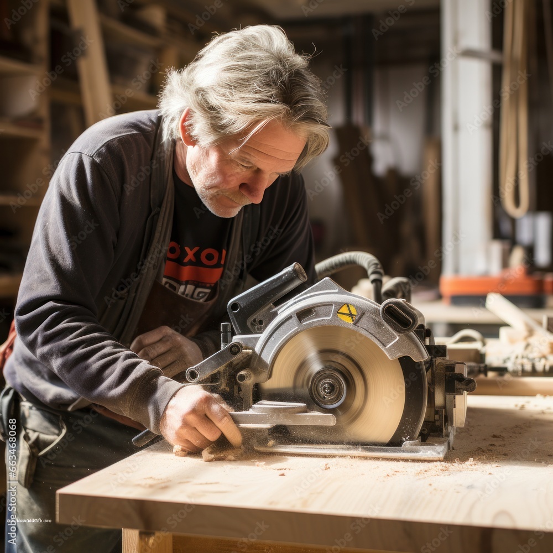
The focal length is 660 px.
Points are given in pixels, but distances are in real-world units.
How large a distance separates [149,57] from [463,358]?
12.2 feet

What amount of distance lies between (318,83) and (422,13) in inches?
240

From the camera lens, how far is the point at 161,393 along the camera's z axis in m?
1.25

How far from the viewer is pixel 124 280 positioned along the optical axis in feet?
5.33

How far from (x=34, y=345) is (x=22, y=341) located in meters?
0.04

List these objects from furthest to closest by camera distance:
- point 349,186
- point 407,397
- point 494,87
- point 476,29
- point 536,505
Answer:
point 349,186 > point 494,87 > point 476,29 > point 407,397 > point 536,505

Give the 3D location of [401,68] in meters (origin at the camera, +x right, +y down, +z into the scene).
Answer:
(1.39, -2.32, 7.36)

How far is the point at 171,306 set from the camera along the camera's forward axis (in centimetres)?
170

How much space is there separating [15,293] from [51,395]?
250 centimetres

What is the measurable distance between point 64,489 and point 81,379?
0.30 m

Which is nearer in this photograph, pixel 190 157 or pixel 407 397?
pixel 407 397

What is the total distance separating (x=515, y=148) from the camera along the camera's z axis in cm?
355

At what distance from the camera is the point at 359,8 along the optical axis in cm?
685

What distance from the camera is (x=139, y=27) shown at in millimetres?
4793

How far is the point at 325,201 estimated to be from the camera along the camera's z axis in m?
7.70

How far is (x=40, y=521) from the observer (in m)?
1.63

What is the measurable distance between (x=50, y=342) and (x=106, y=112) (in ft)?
10.2

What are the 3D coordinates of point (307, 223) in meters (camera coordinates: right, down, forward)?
(0.09, -0.16, 2.02)

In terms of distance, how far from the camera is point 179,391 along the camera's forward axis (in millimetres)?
1247

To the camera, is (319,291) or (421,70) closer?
(319,291)

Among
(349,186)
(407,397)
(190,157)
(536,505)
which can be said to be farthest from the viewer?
(349,186)

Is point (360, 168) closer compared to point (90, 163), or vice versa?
point (90, 163)

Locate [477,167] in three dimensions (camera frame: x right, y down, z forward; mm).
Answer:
(1197, -650, 3941)
